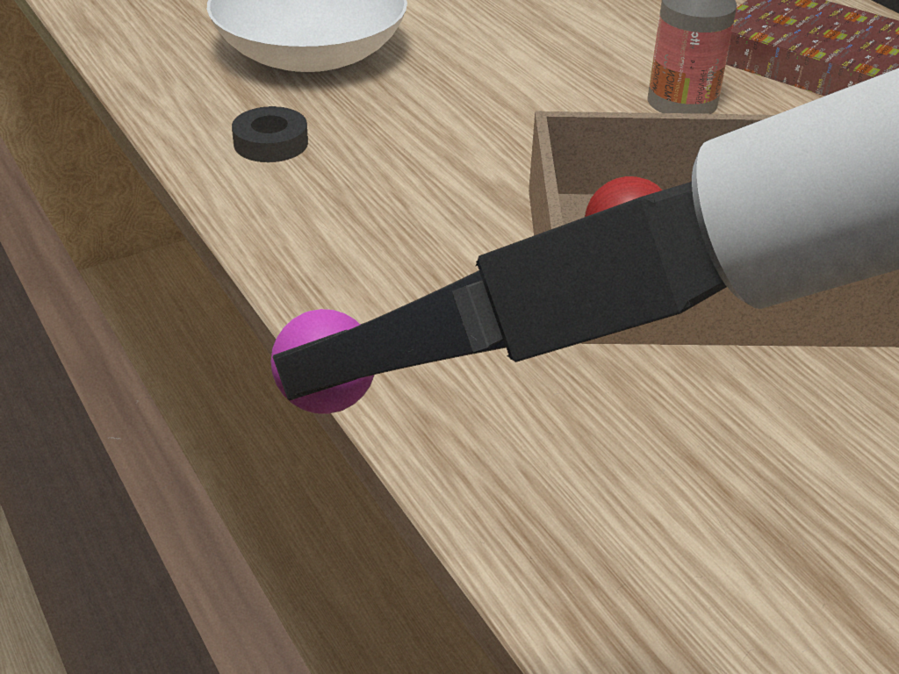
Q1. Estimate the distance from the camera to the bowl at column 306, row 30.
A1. 1.188 meters

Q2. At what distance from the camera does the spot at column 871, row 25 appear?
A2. 1.156 meters

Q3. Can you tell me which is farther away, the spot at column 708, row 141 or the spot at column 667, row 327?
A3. the spot at column 667, row 327

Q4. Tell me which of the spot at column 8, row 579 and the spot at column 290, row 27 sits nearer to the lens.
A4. the spot at column 290, row 27

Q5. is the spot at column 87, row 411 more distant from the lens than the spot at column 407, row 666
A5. no

